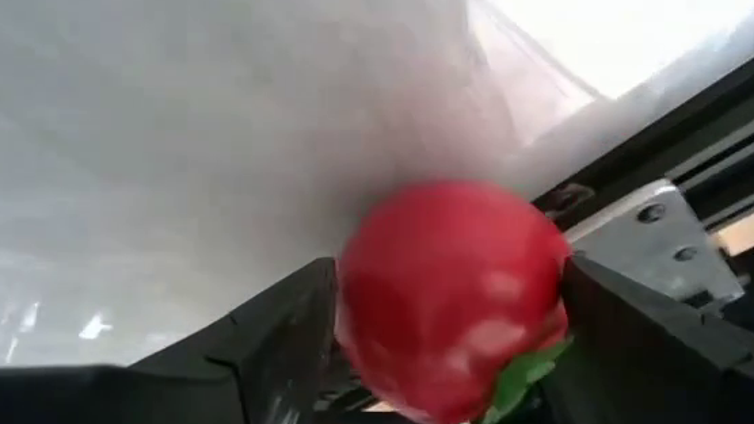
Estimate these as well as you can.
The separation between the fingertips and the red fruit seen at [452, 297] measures 1.1 centimeters.
